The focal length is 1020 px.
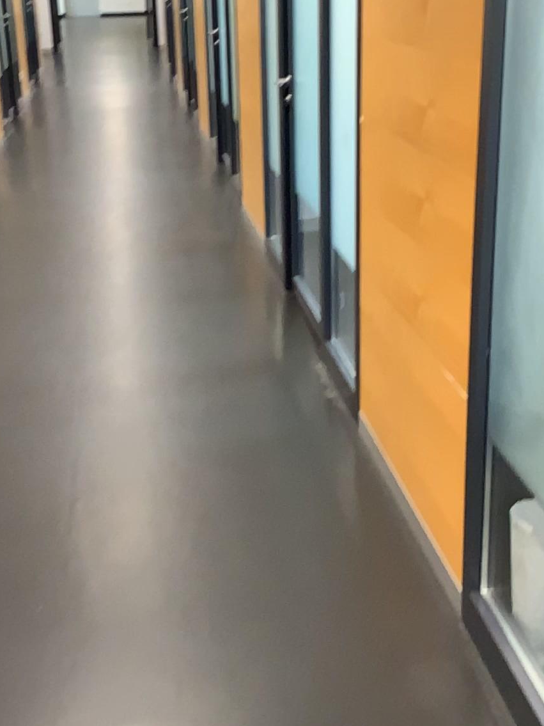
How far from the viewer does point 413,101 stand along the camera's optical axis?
249 centimetres

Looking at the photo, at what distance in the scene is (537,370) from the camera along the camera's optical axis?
197cm

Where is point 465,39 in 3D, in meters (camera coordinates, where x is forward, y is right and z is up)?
(2.29, 0.45, 0.74)

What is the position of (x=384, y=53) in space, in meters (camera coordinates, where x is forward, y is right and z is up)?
(2.50, 0.28, 0.78)

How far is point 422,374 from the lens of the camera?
2.68 m

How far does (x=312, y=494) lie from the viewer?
10.2ft

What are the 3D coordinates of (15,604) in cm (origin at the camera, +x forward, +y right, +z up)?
(263, -65, -61)

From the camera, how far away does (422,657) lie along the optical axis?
2.43m

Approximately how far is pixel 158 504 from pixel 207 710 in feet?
2.93

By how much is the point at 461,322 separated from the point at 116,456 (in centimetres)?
145

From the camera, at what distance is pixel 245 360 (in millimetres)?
4074

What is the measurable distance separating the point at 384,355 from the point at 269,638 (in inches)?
34.5

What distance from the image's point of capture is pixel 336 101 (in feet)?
11.8

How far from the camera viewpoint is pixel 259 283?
4.87m

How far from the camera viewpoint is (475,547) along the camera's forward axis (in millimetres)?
2458
